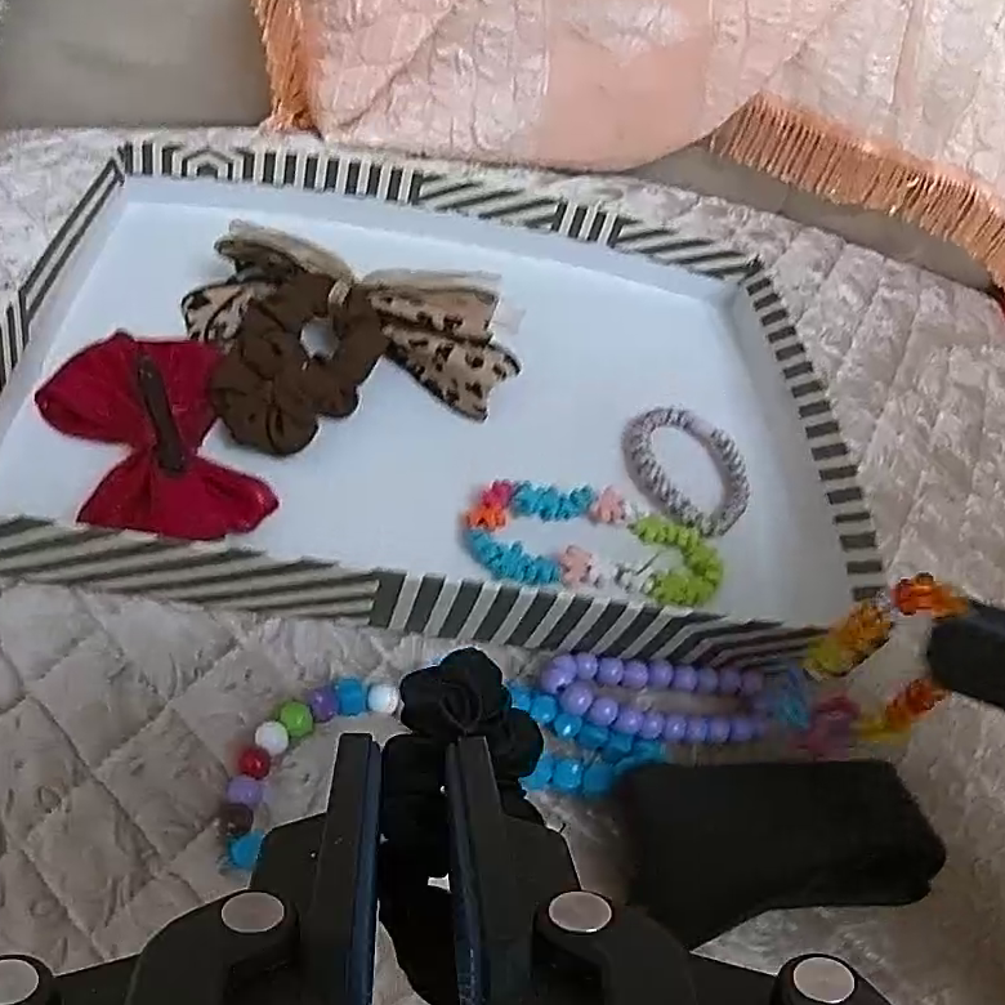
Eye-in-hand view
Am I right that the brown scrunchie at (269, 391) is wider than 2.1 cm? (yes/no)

yes

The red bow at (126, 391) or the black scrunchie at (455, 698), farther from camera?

red bow

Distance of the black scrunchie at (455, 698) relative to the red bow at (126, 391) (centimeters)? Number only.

18.5

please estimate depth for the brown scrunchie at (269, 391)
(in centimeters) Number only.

27.2

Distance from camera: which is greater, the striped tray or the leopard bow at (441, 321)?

striped tray

